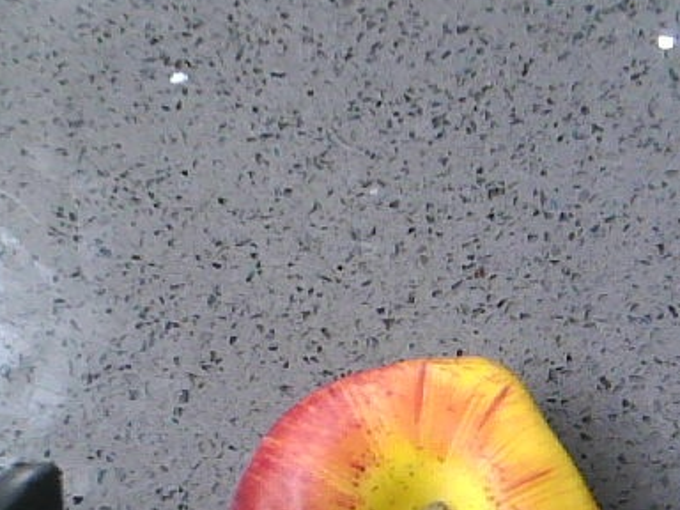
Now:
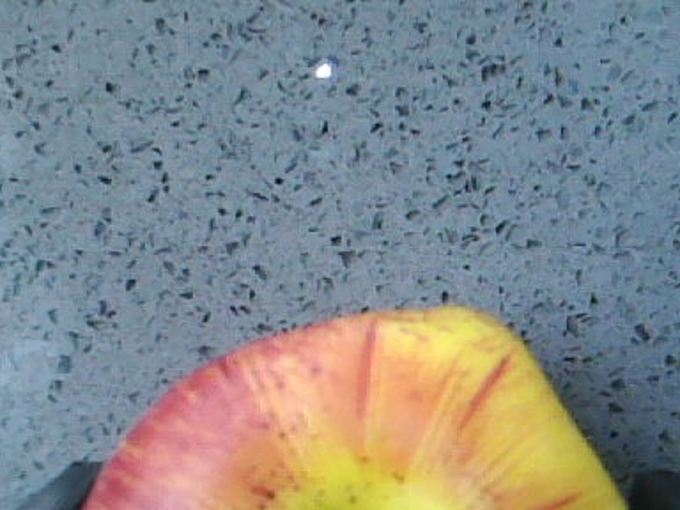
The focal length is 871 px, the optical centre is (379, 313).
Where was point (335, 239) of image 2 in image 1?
[380, 310]
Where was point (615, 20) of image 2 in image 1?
[584, 158]
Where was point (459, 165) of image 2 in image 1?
[471, 258]
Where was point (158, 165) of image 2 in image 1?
[254, 255]
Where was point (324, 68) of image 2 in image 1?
[374, 188]
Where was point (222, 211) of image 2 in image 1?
[299, 289]
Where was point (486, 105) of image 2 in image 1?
[490, 216]
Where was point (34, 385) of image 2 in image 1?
[163, 410]
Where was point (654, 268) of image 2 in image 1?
[613, 335]
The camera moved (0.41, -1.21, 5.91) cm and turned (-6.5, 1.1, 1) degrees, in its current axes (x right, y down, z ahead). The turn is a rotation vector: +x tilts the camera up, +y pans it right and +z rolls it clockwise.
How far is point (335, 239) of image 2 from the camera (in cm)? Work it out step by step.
Same point in image 1: (380, 310)
Lens distortion: small
Without the rotation = (380, 310) rotated by (6.5, -1.1, -1) degrees = (362, 211)
Parallax in y = 211 − 239 = -28 px
Pixels from centre = 211 − 313 = -102 px
Depth = (focal length × move down − pixels from centre × move ahead) ÷ parallax = (871 × (-1.21) − (-102) × 5.91) ÷ (-28) = (-1053.91 − (-602.82)) ÷ (-28) = -451.09 ÷ (-28) = 16.1 cm
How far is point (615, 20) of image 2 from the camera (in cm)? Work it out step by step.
Same point in image 1: (584, 158)
Lens distortion: small
Without the rotation = (584, 158) rotated by (6.5, -1.1, -1) degrees = (568, 51)
Parallax in x = 568 − 615 = -47 px
Pixels from centre = 568 − 379 = 189 px
Depth = (focal length × move right − pixels from centre × move ahead) ÷ parallax = (871 × 0.41 − 189 × 5.91) ÷ (-47) = (357.11 − 1116.99) ÷ (-47) = -759.88 ÷ (-47) = 16.2 cm
